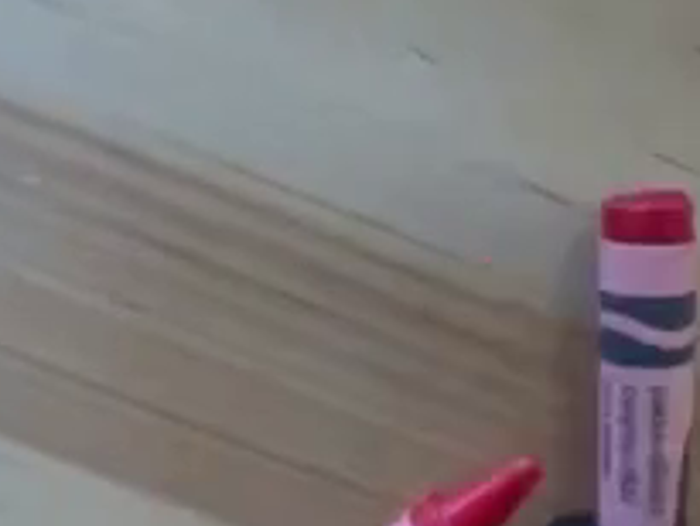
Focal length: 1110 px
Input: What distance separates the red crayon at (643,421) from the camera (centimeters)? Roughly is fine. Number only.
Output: 10
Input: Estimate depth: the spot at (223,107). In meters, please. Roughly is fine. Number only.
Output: 0.11
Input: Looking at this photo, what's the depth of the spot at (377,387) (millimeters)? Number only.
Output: 108
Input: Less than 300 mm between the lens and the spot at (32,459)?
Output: Yes.
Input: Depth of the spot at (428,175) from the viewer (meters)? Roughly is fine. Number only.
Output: 0.10
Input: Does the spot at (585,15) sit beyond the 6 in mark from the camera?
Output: No.
